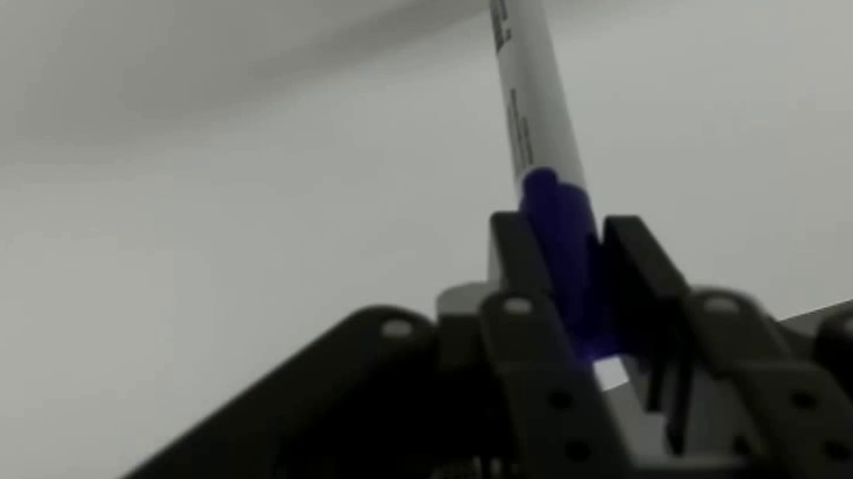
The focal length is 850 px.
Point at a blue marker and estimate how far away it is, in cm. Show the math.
Location: (541, 135)
Edges: (515, 170), (578, 156)
Size in pixels = √((578 - 515)² + (170 - 156)²) = 65 px
Physical size ≈ 1.4 cm
Depth = focal length · physical size / size in pixels = 850 · 1.4 / 65 = 18.3 cm
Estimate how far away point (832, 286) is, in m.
0.473
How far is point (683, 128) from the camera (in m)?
0.326
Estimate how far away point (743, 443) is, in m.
0.100
